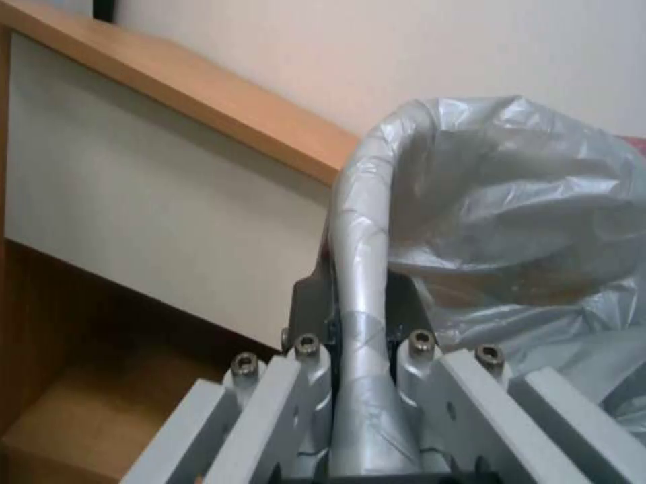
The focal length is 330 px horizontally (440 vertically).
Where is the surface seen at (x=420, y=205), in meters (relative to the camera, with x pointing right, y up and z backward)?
(0.051, 0.016, -0.171)

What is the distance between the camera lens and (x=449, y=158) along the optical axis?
0.161 metres

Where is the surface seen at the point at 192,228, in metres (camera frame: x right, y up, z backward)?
(-0.112, 0.012, -0.284)

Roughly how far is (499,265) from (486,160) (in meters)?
0.045

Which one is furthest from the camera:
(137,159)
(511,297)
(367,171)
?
(137,159)

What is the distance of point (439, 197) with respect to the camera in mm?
171

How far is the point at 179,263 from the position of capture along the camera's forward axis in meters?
0.287

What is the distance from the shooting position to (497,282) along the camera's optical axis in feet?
0.602

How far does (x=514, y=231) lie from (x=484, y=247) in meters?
0.015

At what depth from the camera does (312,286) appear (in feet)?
0.420

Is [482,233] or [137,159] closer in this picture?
[482,233]

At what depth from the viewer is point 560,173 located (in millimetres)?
167

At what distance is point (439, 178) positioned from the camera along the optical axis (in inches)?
6.50

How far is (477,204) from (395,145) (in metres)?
0.056

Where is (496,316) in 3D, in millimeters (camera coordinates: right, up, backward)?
(99, -29, -187)

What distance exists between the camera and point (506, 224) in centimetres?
17.0

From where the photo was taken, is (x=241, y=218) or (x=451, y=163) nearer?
(x=451, y=163)

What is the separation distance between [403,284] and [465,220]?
0.064 meters

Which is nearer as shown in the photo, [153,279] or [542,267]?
[542,267]

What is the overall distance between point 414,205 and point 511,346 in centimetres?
8.6

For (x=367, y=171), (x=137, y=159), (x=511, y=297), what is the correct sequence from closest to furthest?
(x=367, y=171)
(x=511, y=297)
(x=137, y=159)

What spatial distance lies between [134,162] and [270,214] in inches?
4.73

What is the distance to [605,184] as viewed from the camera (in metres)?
0.166
